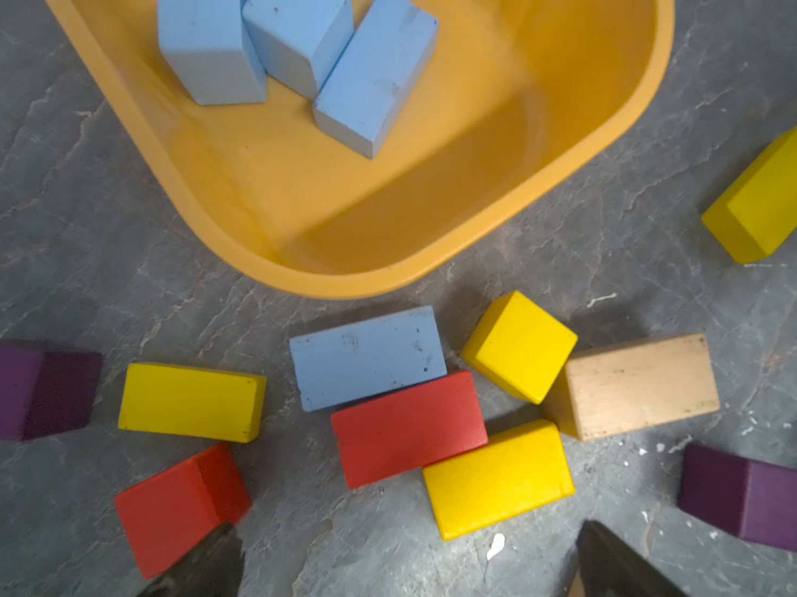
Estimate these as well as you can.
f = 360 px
Would pulling the purple block located at x=18, y=388 to the left bring it closer to the centre of the photo?
No
Which half of the photo should I crop off to remove the red block located at x=186, y=500, left or right?
Left
If you read the image row by row starting at the top edge, which of the light-blue block located at x=373, y=357 or the red block located at x=186, y=500 comes up first?
The light-blue block
Starting at the middle of the photo, does the path to the red block located at x=186, y=500 head away from or towards the left border?
Towards
As seen from the camera, a string stretched from the purple block located at x=18, y=388 to the gripper would run in which direction, left or right?
Right
As a shutter curtain closes across the frame starting from the left, which is hidden last, the yellow block located at x=502, y=480 or the light-blue block located at x=373, y=357?
The yellow block
